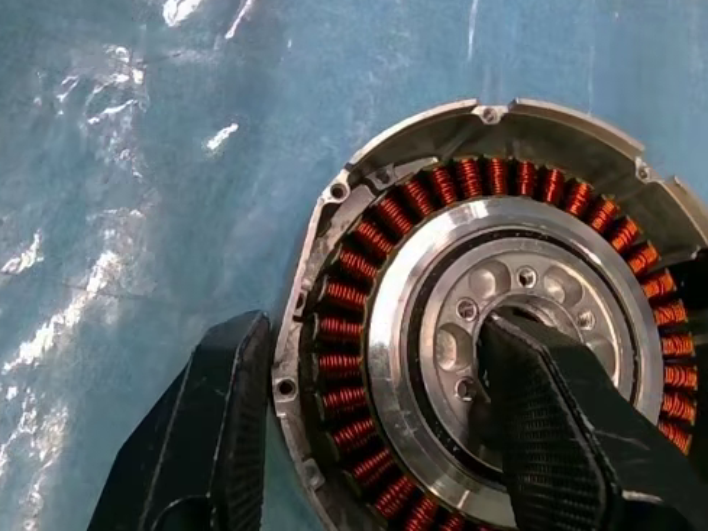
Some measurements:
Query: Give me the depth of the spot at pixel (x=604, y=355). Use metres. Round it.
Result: 0.11 metres
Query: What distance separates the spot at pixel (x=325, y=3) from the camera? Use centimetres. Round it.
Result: 14 centimetres
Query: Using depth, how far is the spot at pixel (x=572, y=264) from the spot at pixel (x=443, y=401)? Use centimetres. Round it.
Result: 4 centimetres
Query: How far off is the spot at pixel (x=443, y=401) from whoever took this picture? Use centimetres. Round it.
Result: 10 centimetres
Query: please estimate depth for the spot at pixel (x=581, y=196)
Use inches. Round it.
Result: 4 inches
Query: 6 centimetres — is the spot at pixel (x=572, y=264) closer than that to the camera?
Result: No
